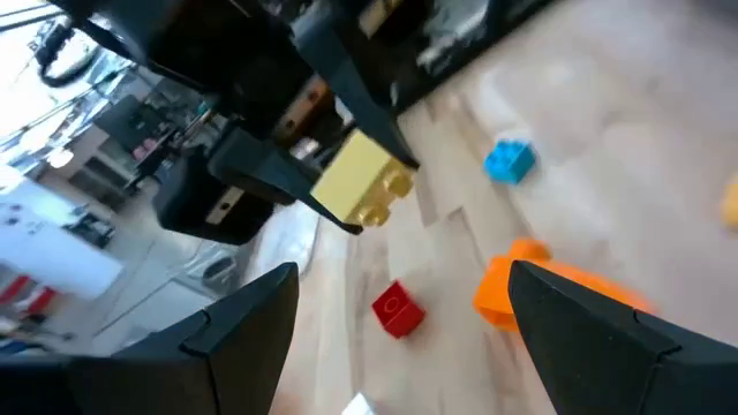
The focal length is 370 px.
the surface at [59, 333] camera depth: 4.09 m.
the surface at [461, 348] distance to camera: 0.26 m.
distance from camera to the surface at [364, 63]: 0.18 m.
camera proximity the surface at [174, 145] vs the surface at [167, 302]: The surface at [167, 302].
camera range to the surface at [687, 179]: 0.23 m.
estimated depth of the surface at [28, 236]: 4.02 m.
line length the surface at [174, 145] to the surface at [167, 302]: 1.72 m.
